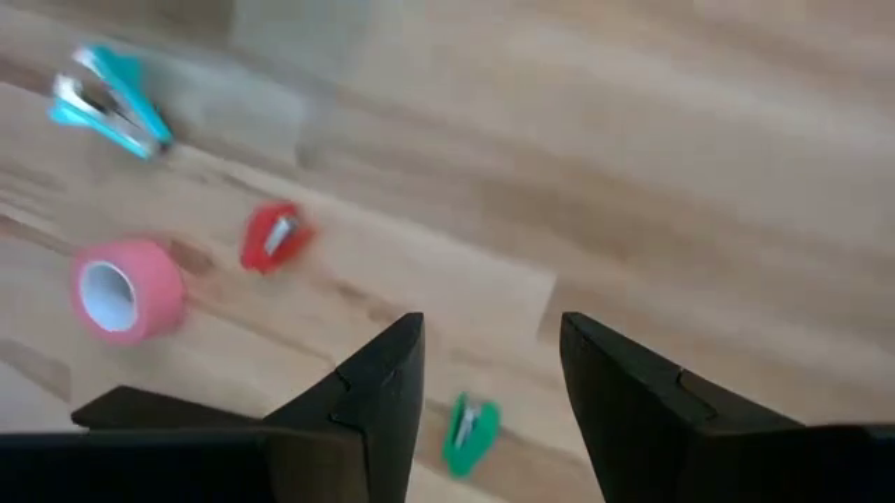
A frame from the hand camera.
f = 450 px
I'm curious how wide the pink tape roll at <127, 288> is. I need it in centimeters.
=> The physical width of the pink tape roll at <127, 288> comes out to 6.7 centimeters.
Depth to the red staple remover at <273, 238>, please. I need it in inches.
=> Looking through the camera, the red staple remover at <273, 238> is about 9.3 inches away.
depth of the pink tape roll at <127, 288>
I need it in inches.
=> Seen from the camera, the pink tape roll at <127, 288> lies at a depth of 10.6 inches.
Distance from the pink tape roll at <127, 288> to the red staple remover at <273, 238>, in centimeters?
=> The estimated distance from the pink tape roll at <127, 288> to the red staple remover at <273, 238> is 11.1 centimeters.
